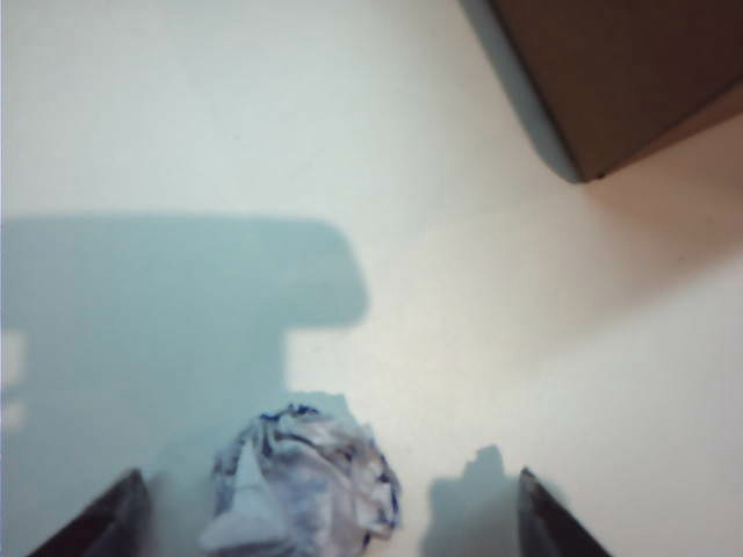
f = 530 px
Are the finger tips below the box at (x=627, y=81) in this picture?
Yes.
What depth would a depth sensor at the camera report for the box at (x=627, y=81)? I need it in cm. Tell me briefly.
It's roughly 9.6 cm from the lens.
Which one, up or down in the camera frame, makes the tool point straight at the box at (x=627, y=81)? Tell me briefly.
Up, in the camera frame.
